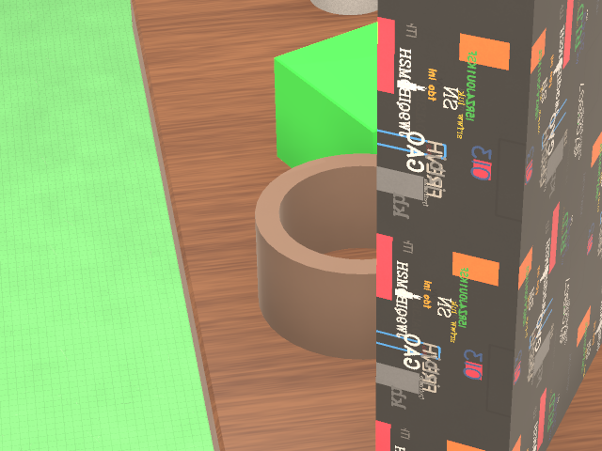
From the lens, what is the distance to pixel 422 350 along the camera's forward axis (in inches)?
29.35

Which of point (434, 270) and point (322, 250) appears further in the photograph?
point (322, 250)

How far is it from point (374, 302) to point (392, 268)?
126 mm

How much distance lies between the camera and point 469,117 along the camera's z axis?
677 millimetres

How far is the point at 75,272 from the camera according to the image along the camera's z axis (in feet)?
6.55

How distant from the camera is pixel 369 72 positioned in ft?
3.16

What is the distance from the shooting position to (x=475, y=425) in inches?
29.72

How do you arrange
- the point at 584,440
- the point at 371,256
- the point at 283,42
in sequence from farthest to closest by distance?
the point at 283,42, the point at 371,256, the point at 584,440

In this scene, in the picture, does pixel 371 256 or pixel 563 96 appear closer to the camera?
pixel 563 96

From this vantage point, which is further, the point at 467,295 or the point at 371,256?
the point at 371,256

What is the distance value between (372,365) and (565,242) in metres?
0.14

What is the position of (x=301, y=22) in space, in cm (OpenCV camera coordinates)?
(0.0, -12.0, 113.2)

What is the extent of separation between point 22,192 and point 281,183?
49.34 inches

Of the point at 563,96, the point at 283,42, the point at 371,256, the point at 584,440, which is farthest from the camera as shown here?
the point at 283,42

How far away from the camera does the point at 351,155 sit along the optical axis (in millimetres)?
924

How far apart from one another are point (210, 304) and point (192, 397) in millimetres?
930

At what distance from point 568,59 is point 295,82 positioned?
28.4 centimetres

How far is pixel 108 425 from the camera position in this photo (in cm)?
179.8

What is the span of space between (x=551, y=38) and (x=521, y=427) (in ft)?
0.57

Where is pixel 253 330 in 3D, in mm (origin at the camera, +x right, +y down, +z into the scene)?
(-22, 49, 892)

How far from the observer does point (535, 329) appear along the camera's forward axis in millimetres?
750

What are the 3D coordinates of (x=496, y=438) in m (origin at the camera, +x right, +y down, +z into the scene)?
(0.076, 0.083, 0.754)

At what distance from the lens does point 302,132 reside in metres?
0.98
